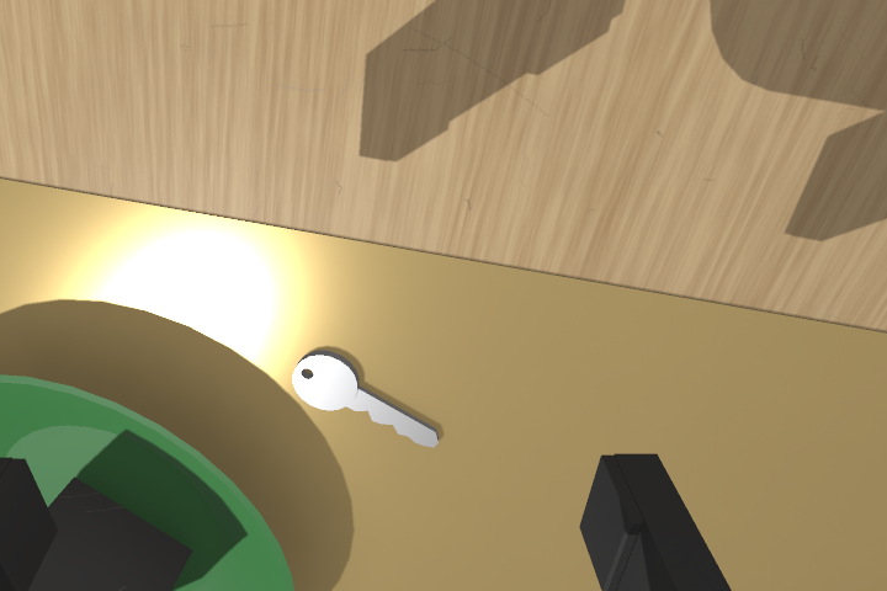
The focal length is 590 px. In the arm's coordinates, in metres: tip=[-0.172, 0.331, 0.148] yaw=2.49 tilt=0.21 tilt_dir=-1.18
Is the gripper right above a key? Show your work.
Key: at (345, 390)
Going straight down, the gripper lands at: (379, 312)
Offset right in the image ≈ -0.011 m
Offset up in the image ≈ -0.028 m
Image right, in the arm's axes = (cos(yaw), sin(yaw)) = (cos(2.49), sin(2.49)) = (-0.795, 0.606)
Image up, in the arm's axes = (-sin(yaw), cos(yaw)) = (-0.606, -0.795)
Move = offset right × image right + offset up × image up = -0.011 × (-0.795, 0.606) + (-0.028) × (-0.606, -0.795) = (0.026, 0.016) m
New position = tip + move = (-0.172, 0.331) + (0.026, 0.016) = (-0.146, 0.347) m
Distance to move = √(0.026² + 0.016²) = 0.031 m
Lined up (within 0.02 m)? 0.031 ≥ 0.02, so no
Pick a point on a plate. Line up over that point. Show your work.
Plate: at (68, 451)
Going straight down, the gripper lands at: (379, 312)
Offset right in the image ≈ -0.120 m
Offset up in the image ≈ -0.069 m
Image right, in the arm's axes = (cos(yaw), sin(yaw)) = (cos(2.49), sin(2.49)) = (-0.795, 0.606)
Image up, in the arm's axes = (-sin(yaw), cos(yaw)) = (-0.606, -0.795)
Move = offset right × image right + offset up × image up = -0.120 × (-0.795, 0.606) + (-0.069) × (-0.606, -0.795) = (0.137, -0.018) m
New position = tip + move = (-0.172, 0.331) + (0.137, -0.018) = (-0.035, 0.313) m
Distance to move = √(0.137² + (-0.018)²) = 0.138 m
Lined up already (within 0.02 m)? 0.138 ≥ 0.02, so no
